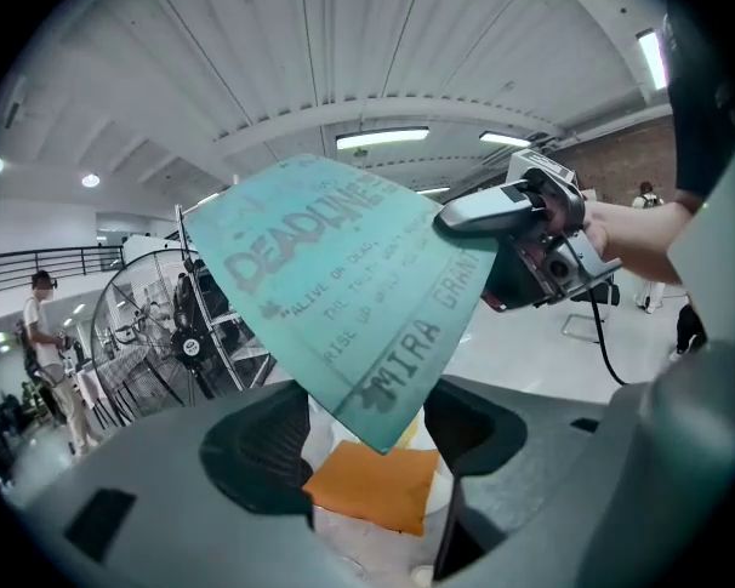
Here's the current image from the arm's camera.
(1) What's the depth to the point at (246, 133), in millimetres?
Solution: 1398 millimetres
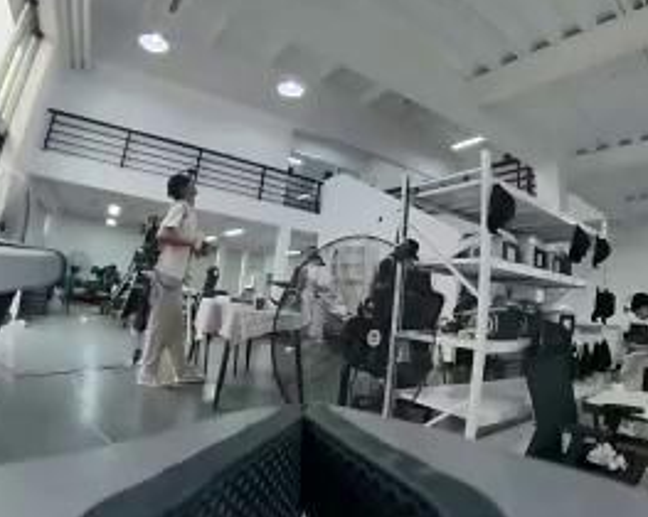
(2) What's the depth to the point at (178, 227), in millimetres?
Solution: 2864 millimetres
